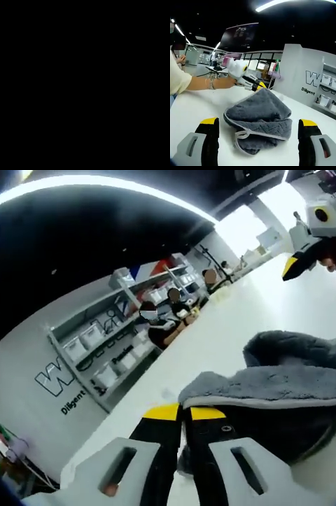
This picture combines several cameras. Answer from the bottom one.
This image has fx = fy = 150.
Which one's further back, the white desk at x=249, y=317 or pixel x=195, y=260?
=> Pixel x=195, y=260
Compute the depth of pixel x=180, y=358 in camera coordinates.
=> 0.69 m
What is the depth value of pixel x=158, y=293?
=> 3.09 m
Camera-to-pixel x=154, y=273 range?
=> 4.21 m
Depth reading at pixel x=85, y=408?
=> 1.91 m
